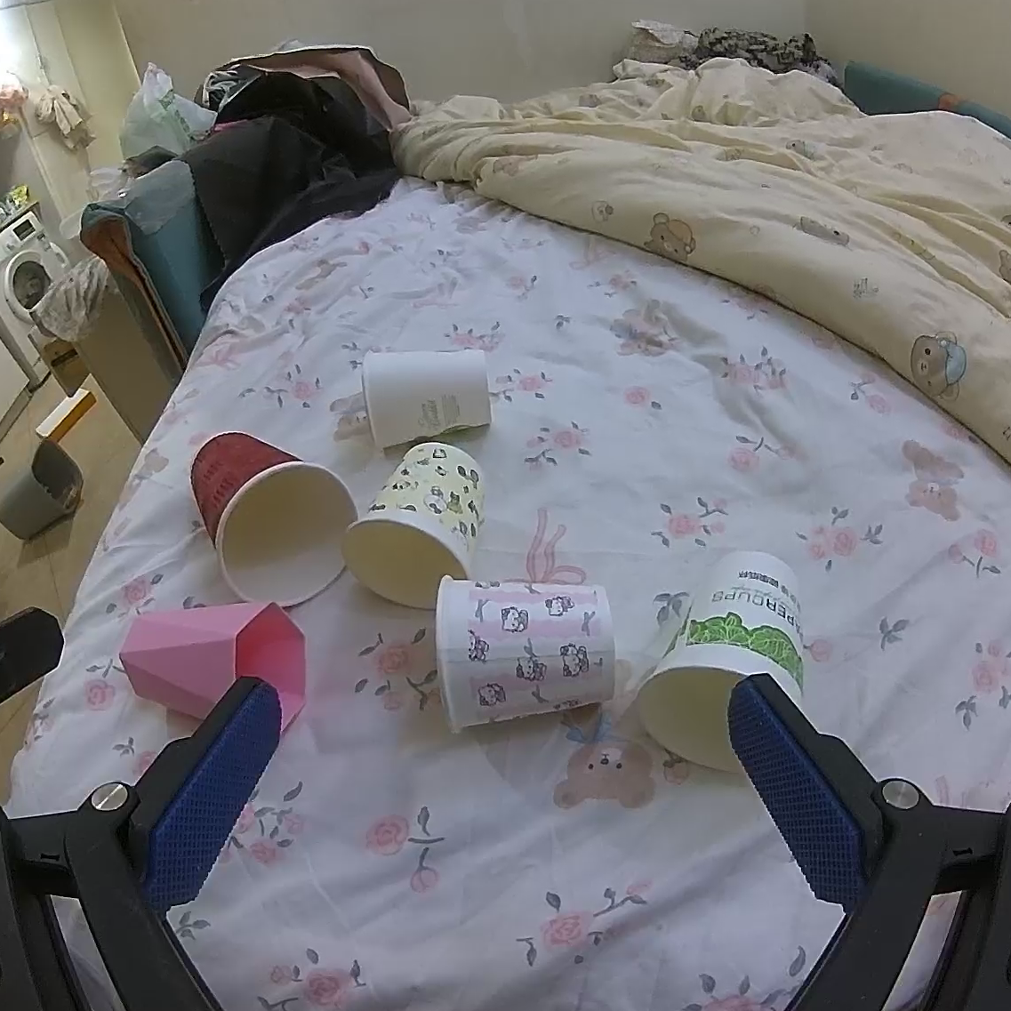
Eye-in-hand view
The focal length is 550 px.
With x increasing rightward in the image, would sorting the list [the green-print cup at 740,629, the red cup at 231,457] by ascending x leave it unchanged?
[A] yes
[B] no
B
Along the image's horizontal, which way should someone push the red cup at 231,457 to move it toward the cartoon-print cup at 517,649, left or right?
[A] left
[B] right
B
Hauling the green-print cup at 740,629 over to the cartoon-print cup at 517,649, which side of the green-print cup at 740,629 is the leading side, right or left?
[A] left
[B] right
A
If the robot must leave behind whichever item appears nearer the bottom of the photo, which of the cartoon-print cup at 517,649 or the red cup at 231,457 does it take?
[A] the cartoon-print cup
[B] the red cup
B
